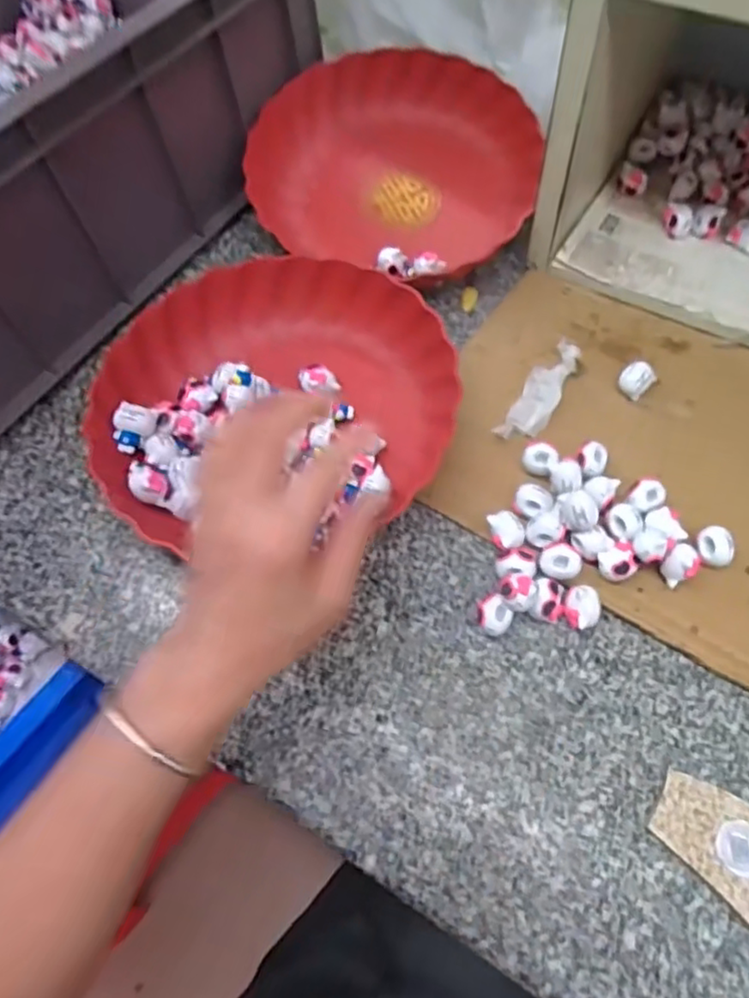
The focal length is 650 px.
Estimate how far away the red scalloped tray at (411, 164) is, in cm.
55.7
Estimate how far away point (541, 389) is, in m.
0.468
